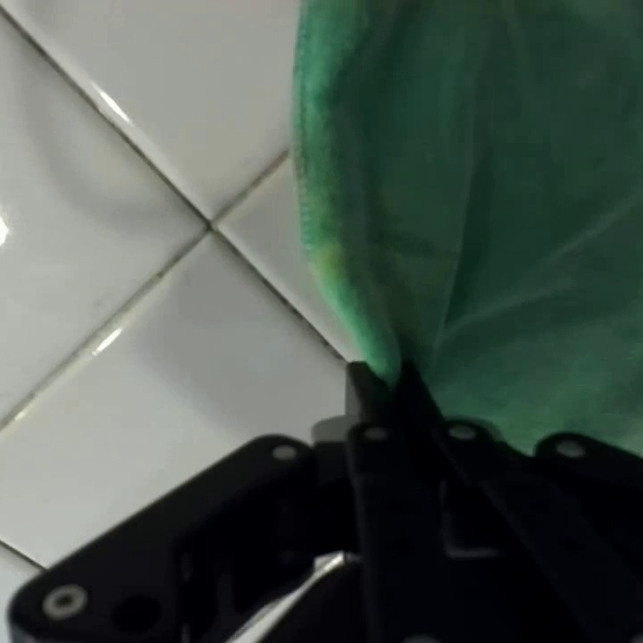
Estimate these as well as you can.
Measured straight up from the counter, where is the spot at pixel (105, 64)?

Its height is 0.0 in.

